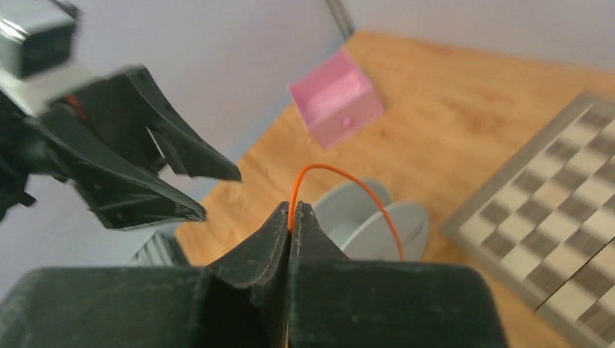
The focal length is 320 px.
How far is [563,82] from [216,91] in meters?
0.653

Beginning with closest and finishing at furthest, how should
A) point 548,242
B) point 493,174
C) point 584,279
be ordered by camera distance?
point 584,279 < point 548,242 < point 493,174

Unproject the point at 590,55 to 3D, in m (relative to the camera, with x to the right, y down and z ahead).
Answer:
(0.422, -0.177, 0.476)

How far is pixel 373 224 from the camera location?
1.078ft

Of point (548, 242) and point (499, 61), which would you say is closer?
point (548, 242)

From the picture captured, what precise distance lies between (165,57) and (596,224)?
736 millimetres

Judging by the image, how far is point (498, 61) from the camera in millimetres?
579

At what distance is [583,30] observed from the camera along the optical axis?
17.91 inches

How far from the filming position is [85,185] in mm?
223

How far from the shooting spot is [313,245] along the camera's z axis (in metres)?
0.091

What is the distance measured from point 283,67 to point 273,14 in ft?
0.410

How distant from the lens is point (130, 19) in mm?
575

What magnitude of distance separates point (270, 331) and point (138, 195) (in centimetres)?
20.5

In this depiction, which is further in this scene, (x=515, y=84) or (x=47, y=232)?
(x=47, y=232)

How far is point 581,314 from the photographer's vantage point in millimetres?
338

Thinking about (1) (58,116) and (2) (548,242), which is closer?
(1) (58,116)

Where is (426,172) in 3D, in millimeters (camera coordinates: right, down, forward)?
(198, -3, 536)

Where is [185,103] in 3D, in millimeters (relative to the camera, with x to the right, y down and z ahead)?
(-270, -156, 699)

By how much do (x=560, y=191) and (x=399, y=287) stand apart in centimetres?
48.5

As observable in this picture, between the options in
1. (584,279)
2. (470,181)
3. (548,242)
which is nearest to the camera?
(584,279)

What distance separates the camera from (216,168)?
0.881ft

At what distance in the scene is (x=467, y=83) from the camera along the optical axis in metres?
0.587

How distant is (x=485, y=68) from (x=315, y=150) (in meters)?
0.355
